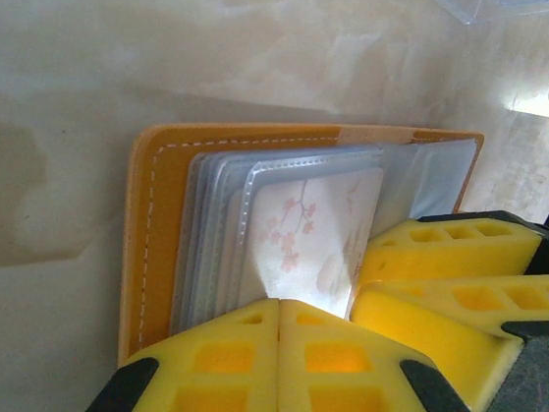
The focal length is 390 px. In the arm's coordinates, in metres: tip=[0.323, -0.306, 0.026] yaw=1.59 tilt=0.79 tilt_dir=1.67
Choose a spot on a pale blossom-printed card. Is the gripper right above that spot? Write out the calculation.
Pale blossom-printed card: at (310, 224)
Where the gripper would land: (240, 293)
Gap right in the picture: about 0.012 m
Gap up in the picture: about 0.021 m
Picture right, in the arm's axes = (cos(yaw), sin(yaw)) = (cos(1.59), sin(1.59)) = (-0.019, 1.000)
Picture up, in the arm's axes = (-sin(yaw), cos(yaw)) = (-1.000, -0.019)
Move = gap right * picture right + gap up * picture up = 0.012 * (-0.019, 1.000) + 0.021 * (-1.000, -0.019) = (-0.021, 0.012) m
New position = tip + move = (0.323, -0.306) + (-0.021, 0.012) = (0.302, -0.294) m
Distance to move = sqrt((-0.021)^2 + 0.012^2) = 0.024 m
Lined up (within 0.02 m)? 0.024 >= 0.02, so no
